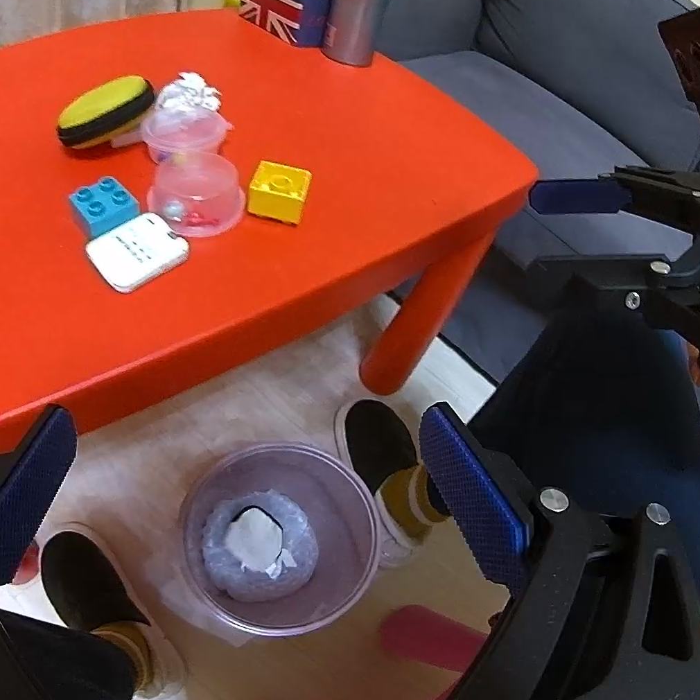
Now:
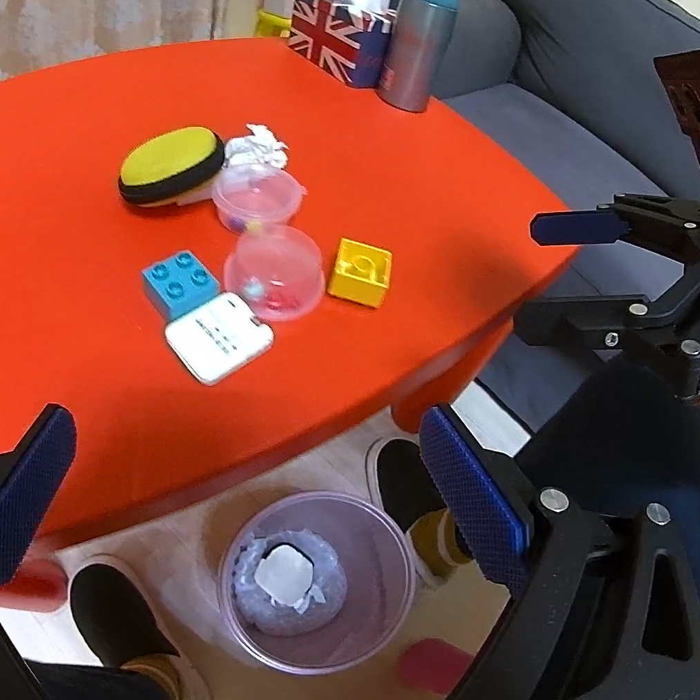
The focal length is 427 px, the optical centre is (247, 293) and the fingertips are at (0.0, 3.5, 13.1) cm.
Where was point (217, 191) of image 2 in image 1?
[146, 129]
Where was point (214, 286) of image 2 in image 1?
[133, 205]
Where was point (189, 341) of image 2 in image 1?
[106, 253]
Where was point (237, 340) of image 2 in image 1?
[152, 251]
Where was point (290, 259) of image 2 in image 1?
[208, 180]
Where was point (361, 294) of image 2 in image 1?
[279, 211]
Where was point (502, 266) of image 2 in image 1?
[438, 195]
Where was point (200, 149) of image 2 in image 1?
[129, 91]
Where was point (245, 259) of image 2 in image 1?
[167, 182]
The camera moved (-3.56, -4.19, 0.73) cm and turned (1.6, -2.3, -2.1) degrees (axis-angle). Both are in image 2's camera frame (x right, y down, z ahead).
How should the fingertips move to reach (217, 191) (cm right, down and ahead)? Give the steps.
In image 1: (146, 129)
Lens distortion: too large to triangulate
Estimated depth ≈ 27.1 cm
Right of the camera = (x - centre x) * depth / focal length = (217 - 247) * 27.1 / 427 = -1.9 cm
Down from the camera = (y - centre y) * depth / focal length = (191 - 293) * 27.1 / 427 = -6.5 cm
From the fingertips = (right, down, depth) - fingertips = (-1.9, -6.5, 27.1) - (0.0, 3.5, 13.1) = (-1.9, -10.0, 14.0) cm
Between the fingers? no
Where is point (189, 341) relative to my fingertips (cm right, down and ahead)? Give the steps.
In image 1: (106, 253)
Lens distortion: small
With the camera's turn undone = (106, 253) rotated by (-1.6, 2.3, 2.1) degrees = (126, 261)
Disparity in y = 261 - 341 = -80 px
Pixels from centre = 261 - 293 = -32 px
Depth = (focal length * move down - pixels from centre * move ahead) / disparity = (427 * (-4.19) - (-32) * 0.73) / (-80) = (-1789.13 - (-23.36)) / (-80) = -1765.77 / (-80) = 22.1 cm
Right of the camera = (x - centre x) * depth / focal length = (189 - 247) * 22.1 / 427 = -3.0 cm
Down from the camera = (y - centre y) * depth / focal length = (341 - 293) * 22.1 / 427 = 2.5 cm
From the fingertips = (right, down, depth) - fingertips = (-3.0, 2.5, 22.1) - (0.0, 3.5, 13.1) = (-3.0, -1.0, 9.0) cm
Between the fingers? no
